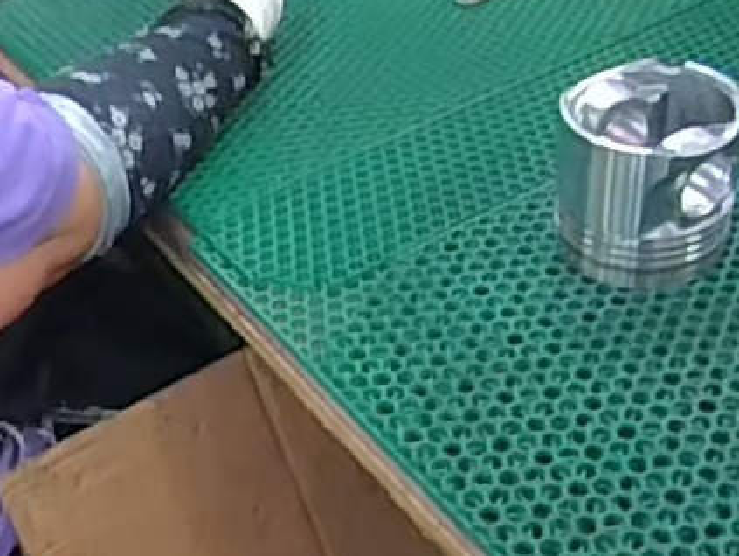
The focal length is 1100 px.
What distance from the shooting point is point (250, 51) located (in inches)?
29.20

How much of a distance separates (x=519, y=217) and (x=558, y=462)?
184 millimetres

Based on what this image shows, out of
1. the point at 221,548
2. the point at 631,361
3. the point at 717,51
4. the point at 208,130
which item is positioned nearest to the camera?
the point at 631,361

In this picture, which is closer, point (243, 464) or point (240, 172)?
point (240, 172)

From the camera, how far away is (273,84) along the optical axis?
776mm

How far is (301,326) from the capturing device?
1.956 feet

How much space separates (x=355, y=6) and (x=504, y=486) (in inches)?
18.61

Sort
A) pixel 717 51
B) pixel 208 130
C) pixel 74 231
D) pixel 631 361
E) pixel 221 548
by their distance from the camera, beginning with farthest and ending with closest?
pixel 221 548, pixel 717 51, pixel 208 130, pixel 74 231, pixel 631 361

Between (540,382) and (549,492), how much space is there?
0.07 meters

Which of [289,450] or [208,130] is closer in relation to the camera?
[208,130]

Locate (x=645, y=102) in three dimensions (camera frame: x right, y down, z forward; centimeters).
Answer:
(15.2, -9.7, 61.0)

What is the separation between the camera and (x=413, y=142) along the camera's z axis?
71.0 cm

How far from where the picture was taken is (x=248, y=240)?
65.3 cm

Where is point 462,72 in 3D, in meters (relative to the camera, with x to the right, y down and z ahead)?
(0.065, -0.143, 0.773)

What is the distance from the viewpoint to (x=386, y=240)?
0.64 meters

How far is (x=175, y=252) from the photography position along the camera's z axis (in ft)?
2.19

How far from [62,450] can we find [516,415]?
384mm

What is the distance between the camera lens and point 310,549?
0.88m

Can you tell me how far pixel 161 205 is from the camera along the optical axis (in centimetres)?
68.6

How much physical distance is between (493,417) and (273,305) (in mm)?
148

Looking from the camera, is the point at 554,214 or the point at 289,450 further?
the point at 289,450

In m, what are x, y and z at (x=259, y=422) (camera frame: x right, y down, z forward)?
(-0.085, 0.112, 0.848)

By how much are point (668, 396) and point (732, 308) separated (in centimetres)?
7.3
